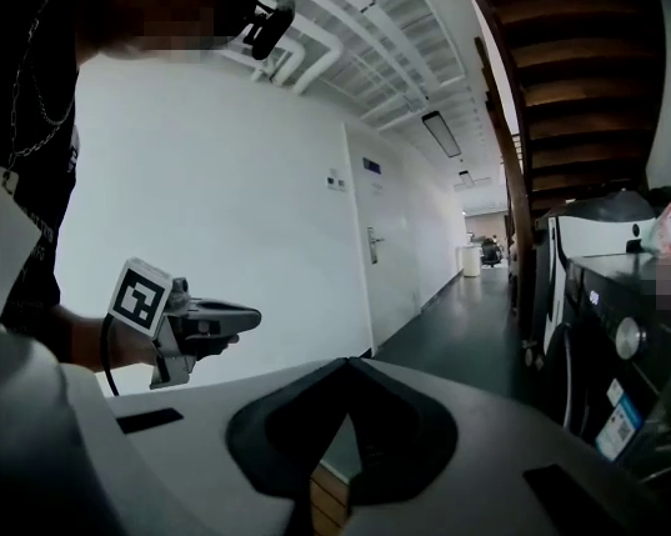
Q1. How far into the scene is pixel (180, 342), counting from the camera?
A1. 0.190 m

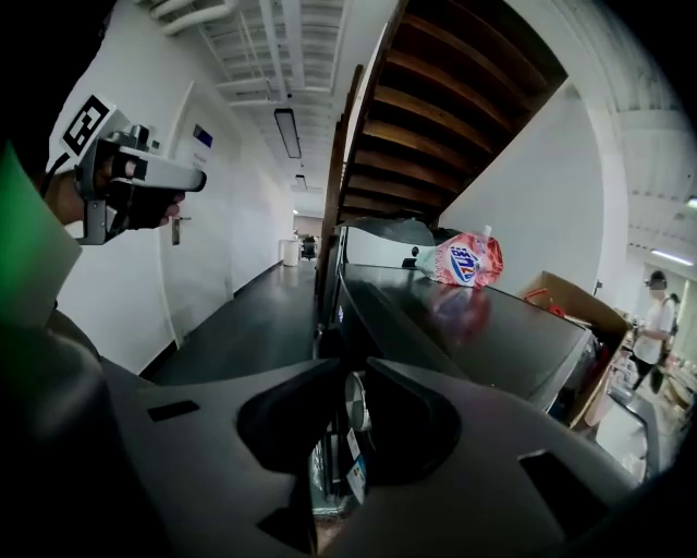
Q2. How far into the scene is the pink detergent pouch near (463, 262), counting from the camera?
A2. 0.429 m

